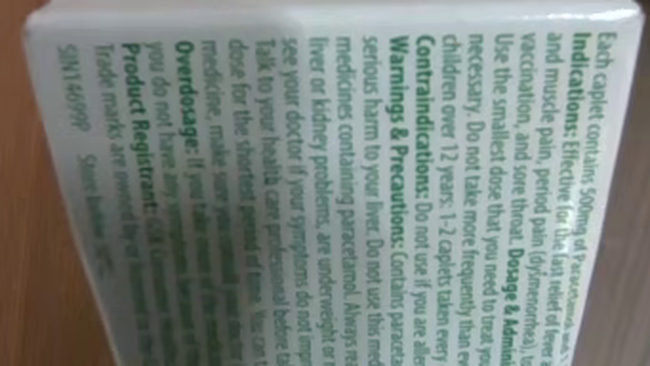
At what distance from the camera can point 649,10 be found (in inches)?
7.92

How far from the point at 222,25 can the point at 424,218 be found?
2.6cm

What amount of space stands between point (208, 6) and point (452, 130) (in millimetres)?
24

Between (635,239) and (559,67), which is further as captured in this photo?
(635,239)

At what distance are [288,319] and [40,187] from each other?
0.791 ft

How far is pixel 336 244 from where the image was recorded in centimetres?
6.1

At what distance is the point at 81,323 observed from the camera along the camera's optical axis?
0.924 ft

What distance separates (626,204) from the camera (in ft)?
0.701

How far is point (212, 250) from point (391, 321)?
20 millimetres

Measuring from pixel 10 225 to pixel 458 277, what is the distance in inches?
10.50

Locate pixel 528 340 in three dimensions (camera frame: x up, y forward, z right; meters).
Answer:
(-0.017, 0.065, 0.022)

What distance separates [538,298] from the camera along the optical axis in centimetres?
6.3

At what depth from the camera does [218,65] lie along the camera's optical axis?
0.053m

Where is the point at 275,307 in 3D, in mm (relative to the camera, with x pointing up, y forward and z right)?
(-13, 64, -5)

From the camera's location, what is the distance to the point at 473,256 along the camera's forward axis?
61 mm

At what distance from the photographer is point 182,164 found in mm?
57

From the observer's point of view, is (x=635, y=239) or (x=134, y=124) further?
(x=635, y=239)

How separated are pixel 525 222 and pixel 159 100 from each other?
3.6cm

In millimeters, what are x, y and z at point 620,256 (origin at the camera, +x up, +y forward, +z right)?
(-27, 218, 107)

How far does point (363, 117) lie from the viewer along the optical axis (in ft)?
0.180
